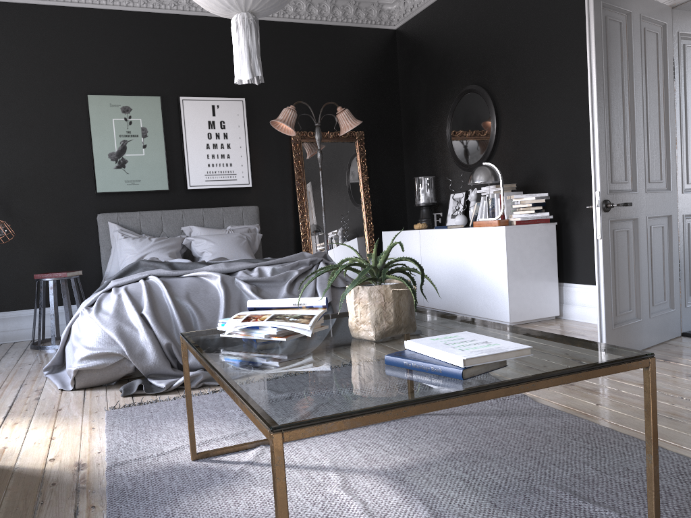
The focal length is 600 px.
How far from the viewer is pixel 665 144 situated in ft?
13.9

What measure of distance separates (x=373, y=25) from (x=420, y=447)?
650 centimetres

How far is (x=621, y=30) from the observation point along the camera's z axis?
3.84m

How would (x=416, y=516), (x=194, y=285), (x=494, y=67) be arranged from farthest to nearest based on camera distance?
(x=494, y=67)
(x=194, y=285)
(x=416, y=516)

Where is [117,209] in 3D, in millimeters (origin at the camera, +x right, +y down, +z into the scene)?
(-2546, -686, 6670)

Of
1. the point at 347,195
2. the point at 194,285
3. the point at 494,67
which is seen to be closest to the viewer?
the point at 194,285

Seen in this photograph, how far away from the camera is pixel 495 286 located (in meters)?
5.34

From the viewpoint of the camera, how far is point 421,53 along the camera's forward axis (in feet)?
24.2

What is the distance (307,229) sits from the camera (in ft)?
24.3

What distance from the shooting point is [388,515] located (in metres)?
1.98

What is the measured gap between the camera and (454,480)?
7.27 ft

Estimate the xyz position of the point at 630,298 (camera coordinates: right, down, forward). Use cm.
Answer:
(189, 18, 397)

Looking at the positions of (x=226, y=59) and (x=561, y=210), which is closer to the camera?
(x=561, y=210)

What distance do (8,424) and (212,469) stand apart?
5.20 ft

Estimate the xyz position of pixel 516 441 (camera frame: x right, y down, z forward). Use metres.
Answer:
(0.73, 0.73, 2.56)

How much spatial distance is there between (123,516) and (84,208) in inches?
202

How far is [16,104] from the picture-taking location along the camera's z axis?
625cm

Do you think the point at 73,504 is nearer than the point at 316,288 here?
Yes

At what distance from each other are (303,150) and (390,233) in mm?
1508

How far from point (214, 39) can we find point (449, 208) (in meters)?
3.39

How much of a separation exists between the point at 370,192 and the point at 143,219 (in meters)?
2.88

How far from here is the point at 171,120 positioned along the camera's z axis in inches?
270

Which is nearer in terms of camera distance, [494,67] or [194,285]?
[194,285]
